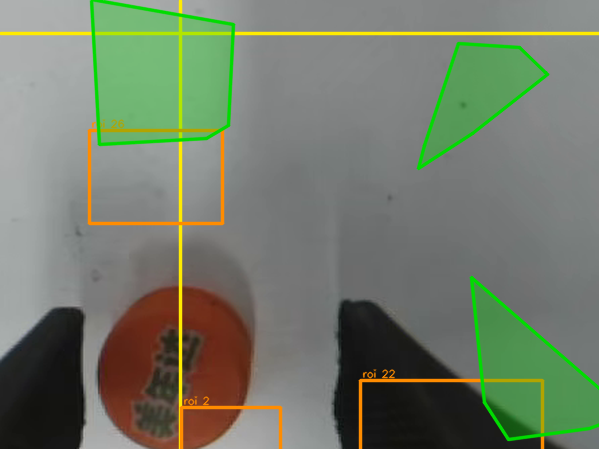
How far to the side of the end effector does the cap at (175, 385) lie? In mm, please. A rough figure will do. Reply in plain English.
The lateral shift required before the jaws line up with the cap at (175, 385) is 7 millimeters left.
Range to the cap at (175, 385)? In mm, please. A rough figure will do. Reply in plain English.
The cap at (175, 385) has a depth from the camera of 118 millimeters.
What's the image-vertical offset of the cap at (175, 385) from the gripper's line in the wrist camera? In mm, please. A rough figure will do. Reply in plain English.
The end-effector-frame vertical offset from the gripper line to the cap at (175, 385) comes out to 3 millimeters down.
